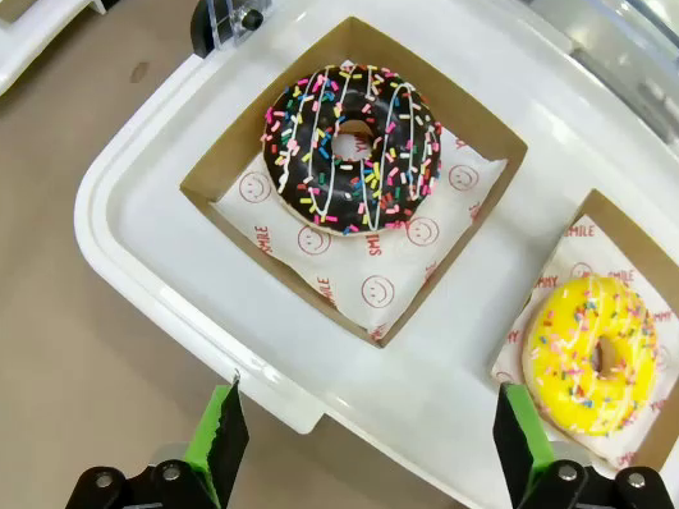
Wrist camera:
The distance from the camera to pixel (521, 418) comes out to 11 centimeters.
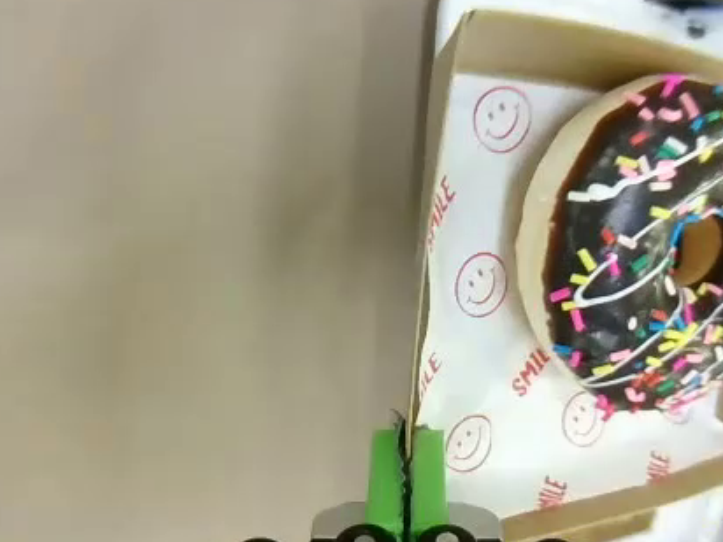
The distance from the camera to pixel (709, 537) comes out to 47 centimeters.
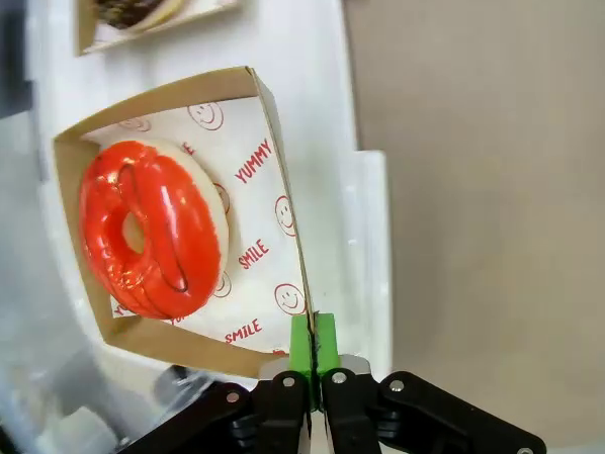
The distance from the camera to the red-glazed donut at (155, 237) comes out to 15 centimeters.
